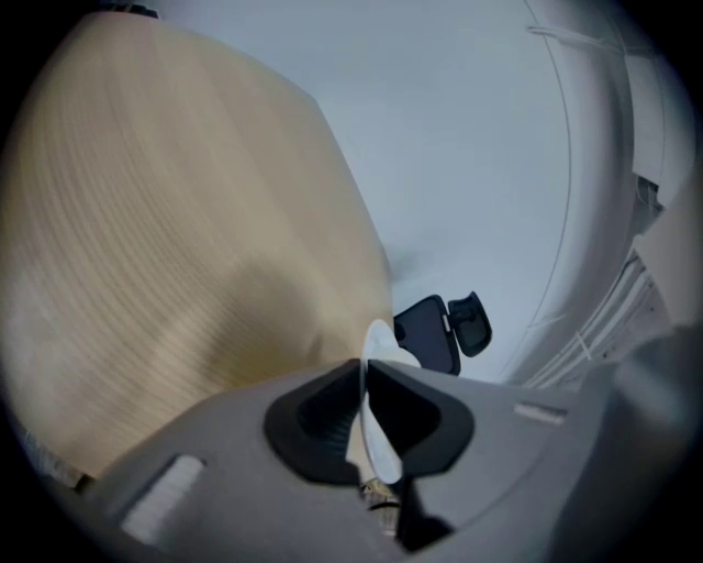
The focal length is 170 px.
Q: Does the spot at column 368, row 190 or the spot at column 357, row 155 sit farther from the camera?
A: The spot at column 368, row 190.
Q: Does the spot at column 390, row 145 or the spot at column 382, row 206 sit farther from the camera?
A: The spot at column 382, row 206.
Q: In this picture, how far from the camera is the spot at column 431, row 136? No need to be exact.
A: 56 cm.
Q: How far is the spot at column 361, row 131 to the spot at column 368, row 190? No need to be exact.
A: 28 cm.
